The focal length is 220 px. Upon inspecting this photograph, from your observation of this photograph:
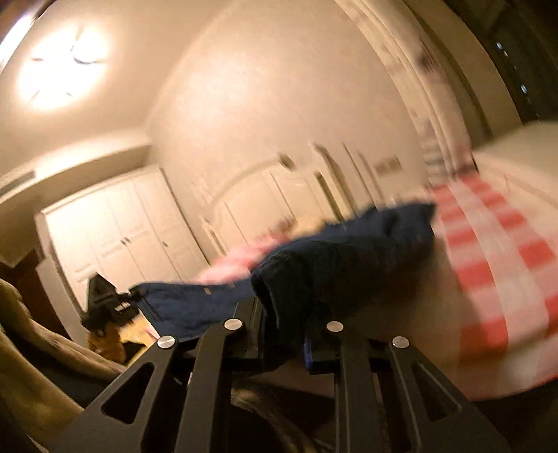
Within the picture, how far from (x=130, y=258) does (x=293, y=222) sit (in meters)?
1.820

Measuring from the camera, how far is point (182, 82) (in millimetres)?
1755

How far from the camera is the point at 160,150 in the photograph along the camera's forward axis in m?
2.341

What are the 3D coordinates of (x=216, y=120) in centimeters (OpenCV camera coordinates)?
(-58.6, -101.0, 173.5)

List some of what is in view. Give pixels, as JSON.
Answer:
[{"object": "tan fleecy sleeve", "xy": [29, 386]}]

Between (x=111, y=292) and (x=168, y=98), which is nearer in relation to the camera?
(x=111, y=292)

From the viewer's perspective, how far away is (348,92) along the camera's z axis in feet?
3.690

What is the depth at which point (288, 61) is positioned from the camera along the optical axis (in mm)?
1208

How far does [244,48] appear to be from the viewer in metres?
1.298

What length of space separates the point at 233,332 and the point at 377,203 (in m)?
1.442

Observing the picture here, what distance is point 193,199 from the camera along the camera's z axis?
2323 millimetres

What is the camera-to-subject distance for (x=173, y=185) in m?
2.433

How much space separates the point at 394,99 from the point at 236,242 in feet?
6.124

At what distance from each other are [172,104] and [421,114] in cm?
243.1

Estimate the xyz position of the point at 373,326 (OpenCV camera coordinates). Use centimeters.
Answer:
(11.6, 12.1, 23.1)

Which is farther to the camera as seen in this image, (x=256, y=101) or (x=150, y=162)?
(x=150, y=162)

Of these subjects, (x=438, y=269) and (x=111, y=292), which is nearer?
(x=438, y=269)

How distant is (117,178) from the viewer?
200.2cm
